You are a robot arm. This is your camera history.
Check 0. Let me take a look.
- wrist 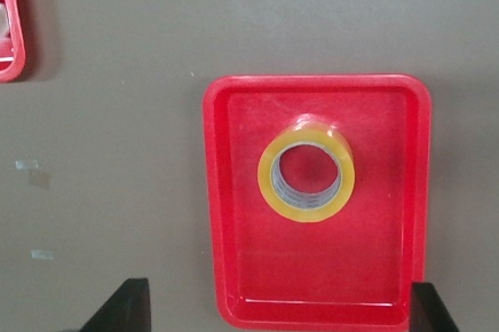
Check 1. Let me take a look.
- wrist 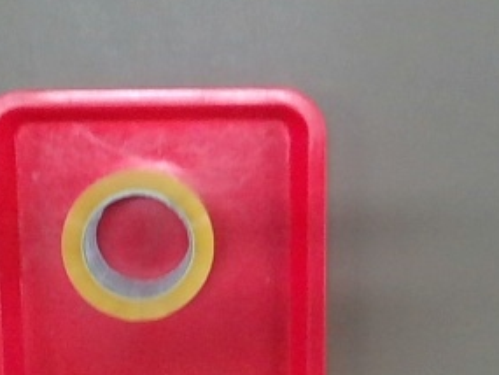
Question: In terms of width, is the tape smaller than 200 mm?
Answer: Yep

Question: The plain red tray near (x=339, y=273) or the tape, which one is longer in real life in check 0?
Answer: The plain red tray

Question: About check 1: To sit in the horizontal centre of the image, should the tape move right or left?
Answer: Right

